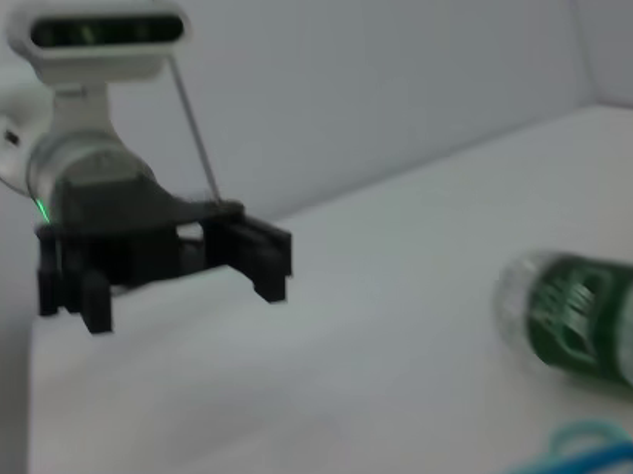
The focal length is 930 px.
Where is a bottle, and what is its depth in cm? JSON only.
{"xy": [622, 325], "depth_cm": 43.6}
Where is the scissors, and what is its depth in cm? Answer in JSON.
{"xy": [559, 470], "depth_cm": 43.1}
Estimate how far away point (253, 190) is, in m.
0.917
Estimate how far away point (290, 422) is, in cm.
55.8
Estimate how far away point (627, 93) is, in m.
0.964
